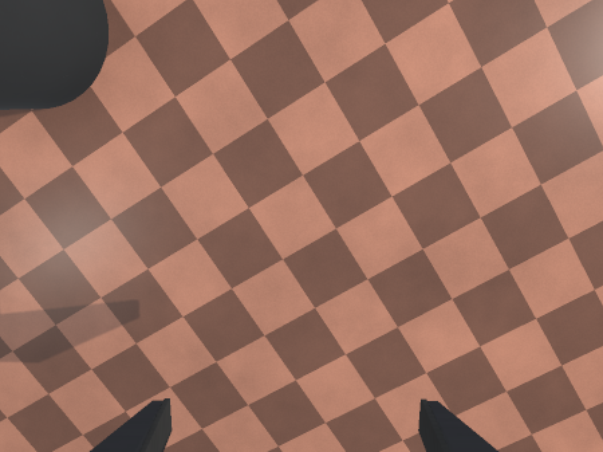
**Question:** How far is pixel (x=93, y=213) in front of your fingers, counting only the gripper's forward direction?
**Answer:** 11.7 centimetres.

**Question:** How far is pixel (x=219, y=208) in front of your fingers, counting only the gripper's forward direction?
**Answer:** 11.3 centimetres.

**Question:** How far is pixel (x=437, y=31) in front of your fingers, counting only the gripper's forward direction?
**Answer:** 10.6 centimetres.

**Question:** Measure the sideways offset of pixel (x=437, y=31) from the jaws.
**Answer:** Right 6.7 centimetres.

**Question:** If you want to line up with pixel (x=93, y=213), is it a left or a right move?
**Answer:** Left.

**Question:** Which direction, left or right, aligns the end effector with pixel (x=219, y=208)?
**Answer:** Left.

